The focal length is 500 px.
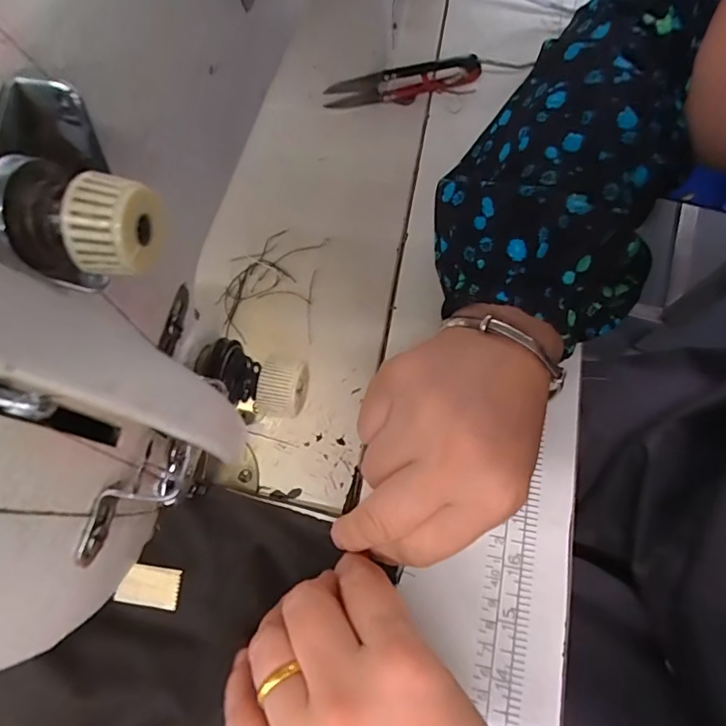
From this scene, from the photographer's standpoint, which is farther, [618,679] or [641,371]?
[641,371]

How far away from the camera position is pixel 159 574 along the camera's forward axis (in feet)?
0.83

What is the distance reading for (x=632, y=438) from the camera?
1.323ft

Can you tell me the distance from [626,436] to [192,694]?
35.4 cm

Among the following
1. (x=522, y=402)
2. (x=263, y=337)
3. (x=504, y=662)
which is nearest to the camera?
(x=522, y=402)

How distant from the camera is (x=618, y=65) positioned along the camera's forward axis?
24.3cm

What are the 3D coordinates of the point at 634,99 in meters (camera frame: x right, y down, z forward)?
(0.134, -0.130, 0.246)

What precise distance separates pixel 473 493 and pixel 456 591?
0.308 feet

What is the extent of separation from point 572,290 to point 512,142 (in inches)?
3.75

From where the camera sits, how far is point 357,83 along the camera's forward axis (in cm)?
32.4

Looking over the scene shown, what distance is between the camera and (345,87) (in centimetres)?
32.4

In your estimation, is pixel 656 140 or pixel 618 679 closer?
pixel 656 140

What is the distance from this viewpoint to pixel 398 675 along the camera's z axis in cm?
16.1

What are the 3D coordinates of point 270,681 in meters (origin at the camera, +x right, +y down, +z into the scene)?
(-0.033, 0.115, 0.180)

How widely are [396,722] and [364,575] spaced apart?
54mm

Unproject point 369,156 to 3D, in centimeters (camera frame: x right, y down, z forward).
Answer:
(0.4, -13.8, 33.3)

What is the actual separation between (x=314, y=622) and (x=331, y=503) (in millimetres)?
85

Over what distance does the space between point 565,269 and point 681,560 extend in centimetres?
27.6

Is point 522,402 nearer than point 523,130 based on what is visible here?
Yes

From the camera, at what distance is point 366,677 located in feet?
0.53

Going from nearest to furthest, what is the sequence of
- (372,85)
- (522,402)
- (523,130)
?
(522,402), (523,130), (372,85)

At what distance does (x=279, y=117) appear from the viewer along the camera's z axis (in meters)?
0.33

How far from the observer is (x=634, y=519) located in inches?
15.85
